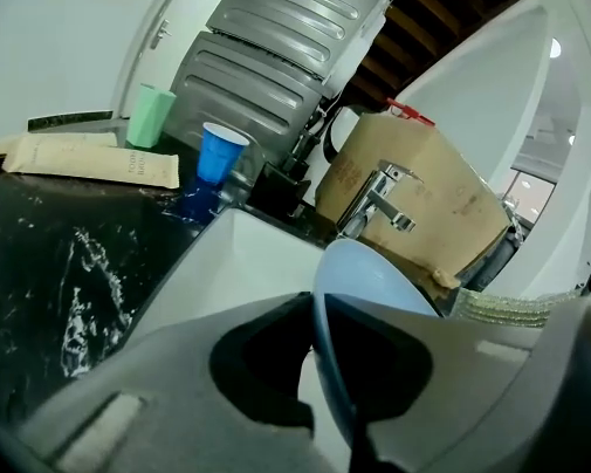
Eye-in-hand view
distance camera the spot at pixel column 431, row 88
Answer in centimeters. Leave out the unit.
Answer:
95.7
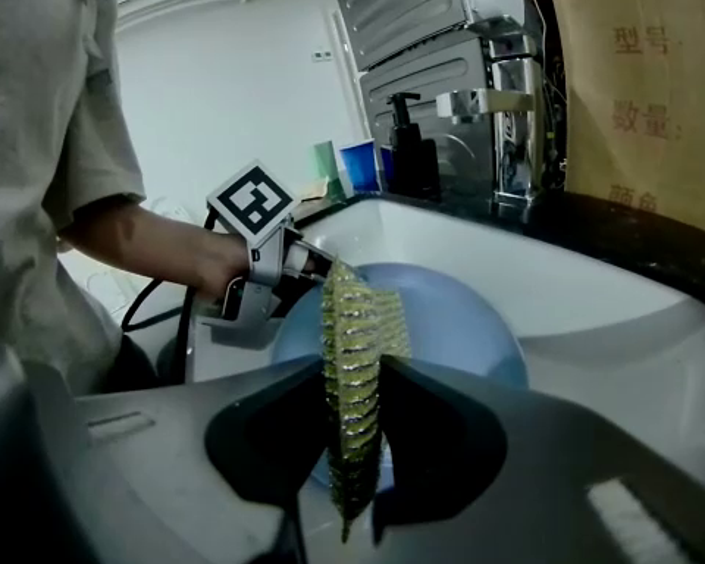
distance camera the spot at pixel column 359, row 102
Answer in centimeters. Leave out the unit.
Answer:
189.8
